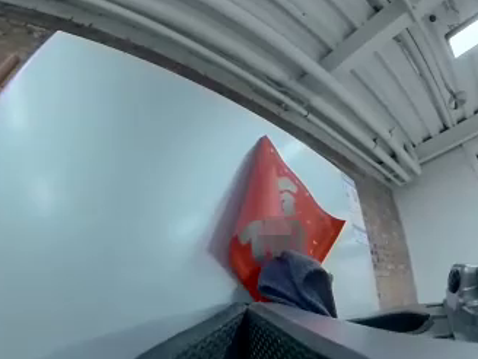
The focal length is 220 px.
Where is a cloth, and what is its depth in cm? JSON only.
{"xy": [296, 279], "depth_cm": 13.8}
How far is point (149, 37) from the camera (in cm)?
102.4
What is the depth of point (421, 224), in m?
2.230
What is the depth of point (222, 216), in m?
0.185
